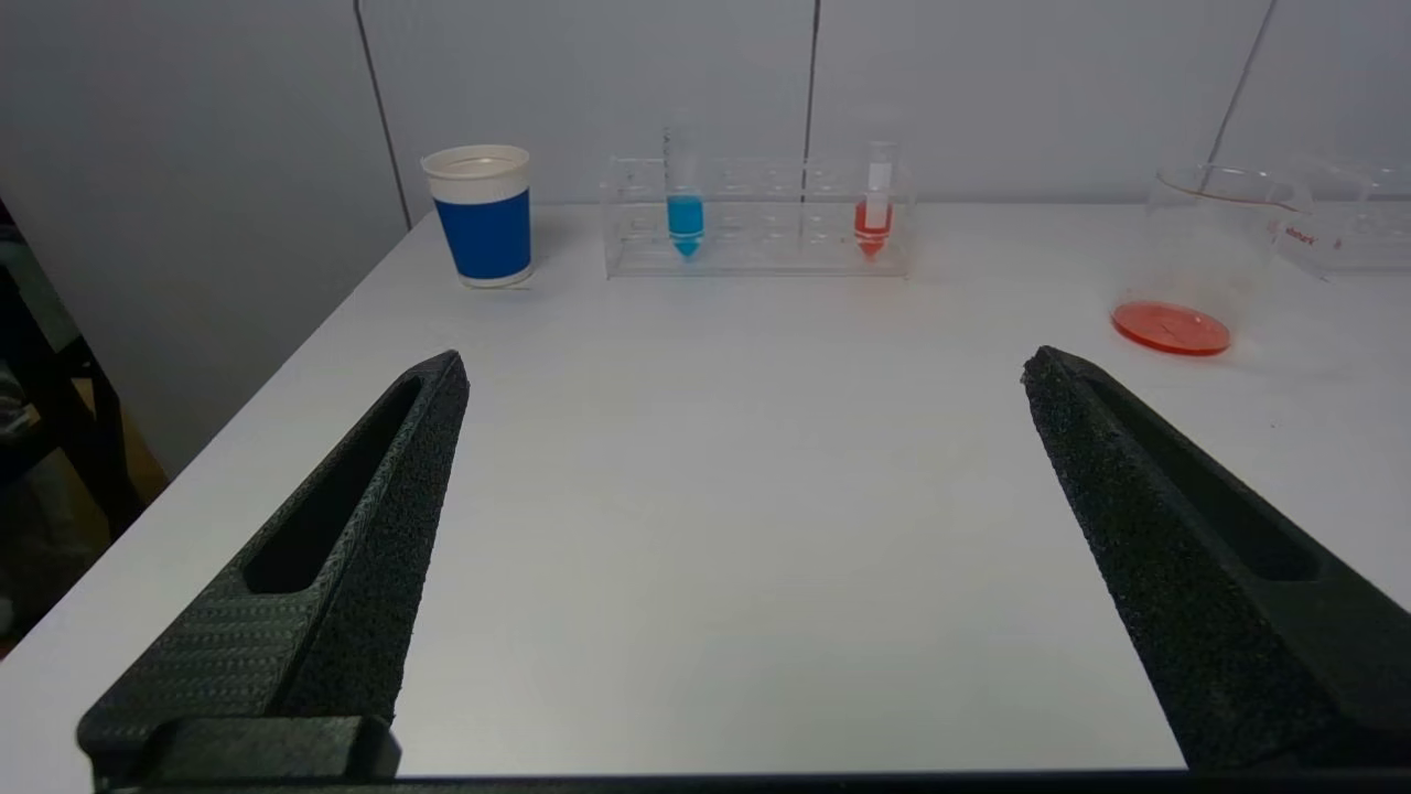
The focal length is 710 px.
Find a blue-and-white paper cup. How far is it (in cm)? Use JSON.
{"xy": [477, 174], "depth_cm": 49.8}
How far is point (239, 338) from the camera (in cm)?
86.1
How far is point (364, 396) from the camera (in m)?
0.439
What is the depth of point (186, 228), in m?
0.773
